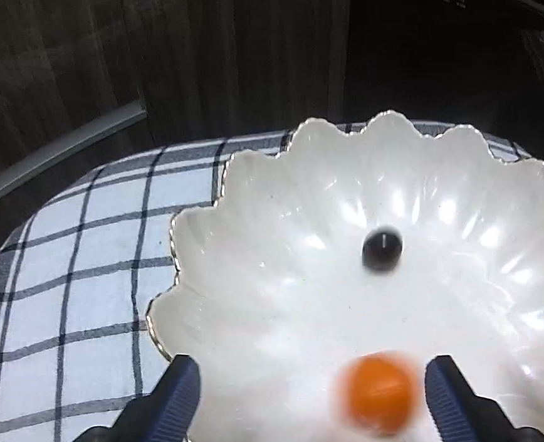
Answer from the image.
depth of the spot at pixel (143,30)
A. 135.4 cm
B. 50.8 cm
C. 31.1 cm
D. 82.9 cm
B
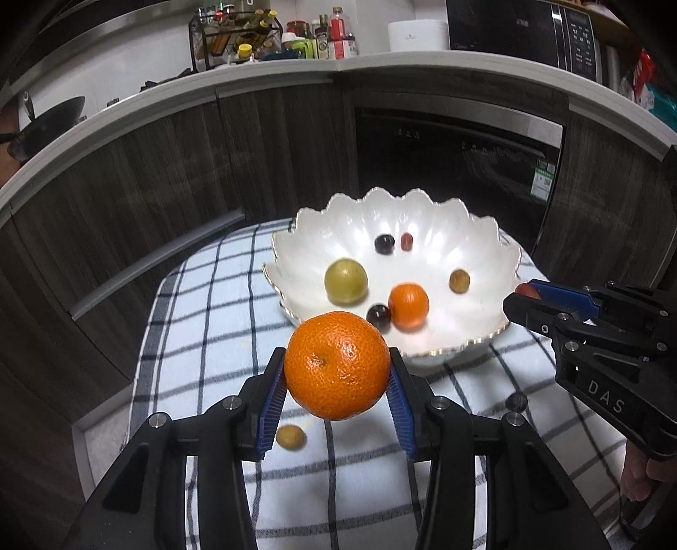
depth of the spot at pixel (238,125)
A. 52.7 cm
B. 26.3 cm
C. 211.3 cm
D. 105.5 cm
A
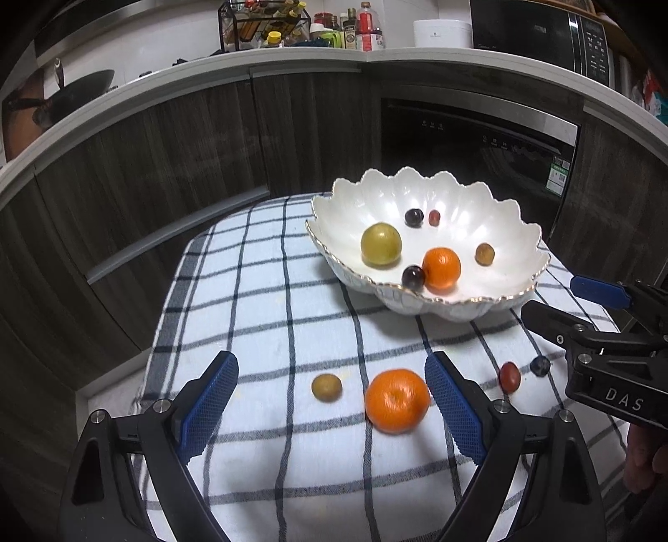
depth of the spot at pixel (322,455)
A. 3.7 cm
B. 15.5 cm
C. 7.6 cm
B
